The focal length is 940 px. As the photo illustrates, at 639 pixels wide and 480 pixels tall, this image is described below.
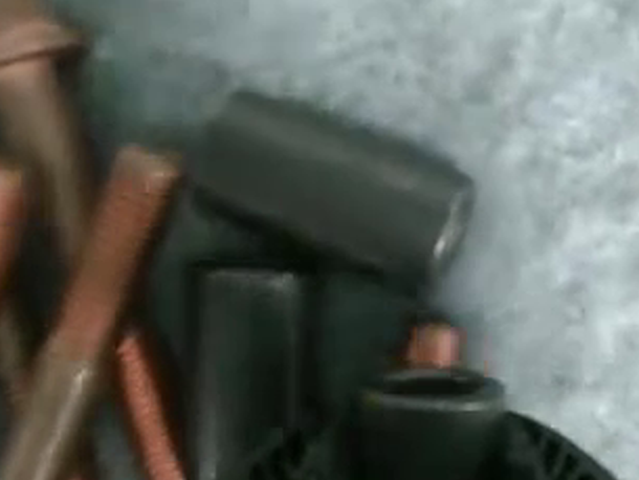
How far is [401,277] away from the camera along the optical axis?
117 millimetres

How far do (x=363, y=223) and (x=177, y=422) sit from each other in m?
0.042

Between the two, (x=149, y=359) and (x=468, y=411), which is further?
(x=149, y=359)

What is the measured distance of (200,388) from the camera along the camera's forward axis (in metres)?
0.126

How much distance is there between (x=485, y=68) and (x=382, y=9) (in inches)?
0.61

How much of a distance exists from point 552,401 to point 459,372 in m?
0.015

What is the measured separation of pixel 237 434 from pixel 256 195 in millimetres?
31

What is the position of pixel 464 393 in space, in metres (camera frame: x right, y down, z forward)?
(0.018, 0.019, 0.118)

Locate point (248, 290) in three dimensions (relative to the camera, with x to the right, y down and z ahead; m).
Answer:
(-0.009, 0.006, 0.121)

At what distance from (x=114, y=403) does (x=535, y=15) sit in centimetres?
7.7

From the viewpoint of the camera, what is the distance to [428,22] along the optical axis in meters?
0.123

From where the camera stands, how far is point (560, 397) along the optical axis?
0.125m

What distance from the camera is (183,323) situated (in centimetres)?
13.8

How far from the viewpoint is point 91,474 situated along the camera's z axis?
0.142 metres

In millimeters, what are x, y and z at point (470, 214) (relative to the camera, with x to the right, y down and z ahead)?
(20, -3, 124)

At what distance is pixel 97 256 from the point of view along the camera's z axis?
12.4cm

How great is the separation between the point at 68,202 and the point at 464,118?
5.3cm

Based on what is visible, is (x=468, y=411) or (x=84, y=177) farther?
(x=84, y=177)

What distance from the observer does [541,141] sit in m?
0.121

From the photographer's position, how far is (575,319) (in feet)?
0.403

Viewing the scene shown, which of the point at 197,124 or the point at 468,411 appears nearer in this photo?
the point at 468,411
